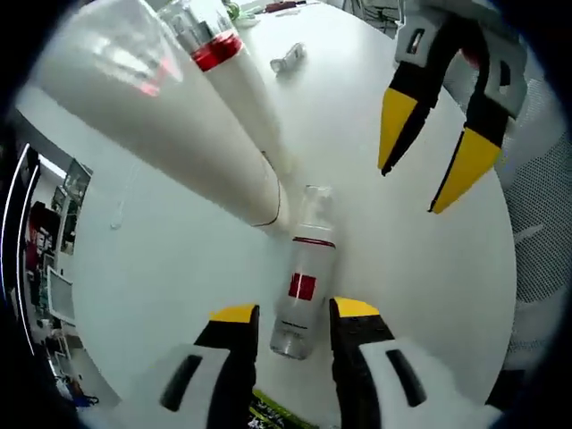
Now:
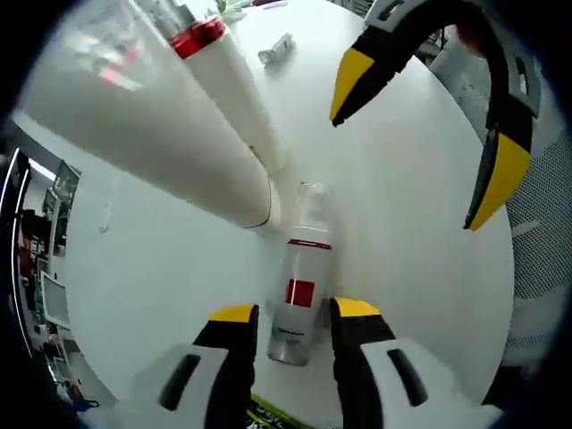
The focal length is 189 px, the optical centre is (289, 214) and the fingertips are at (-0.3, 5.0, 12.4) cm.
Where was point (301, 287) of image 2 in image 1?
[305, 281]
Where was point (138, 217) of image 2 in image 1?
[149, 215]
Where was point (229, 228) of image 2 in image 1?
[238, 226]
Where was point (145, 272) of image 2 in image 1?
[153, 269]
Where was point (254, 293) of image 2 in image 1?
[260, 289]
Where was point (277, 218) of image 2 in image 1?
[285, 219]
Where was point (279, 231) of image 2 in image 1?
[286, 232]
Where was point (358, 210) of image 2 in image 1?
[362, 212]
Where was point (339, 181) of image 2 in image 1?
[345, 185]
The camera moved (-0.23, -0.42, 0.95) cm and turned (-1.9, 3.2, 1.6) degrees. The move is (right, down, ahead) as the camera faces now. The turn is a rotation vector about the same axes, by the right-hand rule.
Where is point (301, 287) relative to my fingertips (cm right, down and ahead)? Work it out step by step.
Match in image 1: (305, 281)
Lens distortion: small
With the camera's turn undone = (305, 281) rotated by (1.9, -3.2, -1.6) degrees = (296, 273)
Shift in y = 273 - 287 = -14 px
Pixels from centre = 273 - 214 = 59 px
Depth = (focal length * move down - pixels from centre * move ahead) / shift = (189 * (-0.42) - 59 * 0.95) / (-14) = (-79.38 - 56.05) / (-14) = -135.43 / (-14) = 9.7 cm
Right of the camera ~ 0.6 cm
Down from the camera ~ 3.9 cm
From the fingertips = (right, down, depth) - fingertips = (0.6, 3.9, 9.7) - (-0.3, 5.0, 12.4) = (0.9, -1.1, -2.7) cm
Is that point where the fingertips would close? maybe
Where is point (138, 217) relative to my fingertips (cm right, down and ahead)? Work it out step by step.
Match in image 1: (149, 215)
Lens distortion: too large to triangulate
Depth by eye ~ 19.4 cm
Right of the camera ~ -20.4 cm
Down from the camera ~ 0.4 cm
From the fingertips = (right, down, depth) - fingertips = (-20.4, 0.4, 19.4) - (-0.3, 5.0, 12.4) = (-20.1, -4.6, 7.0) cm
Is that point where the fingertips would close? no
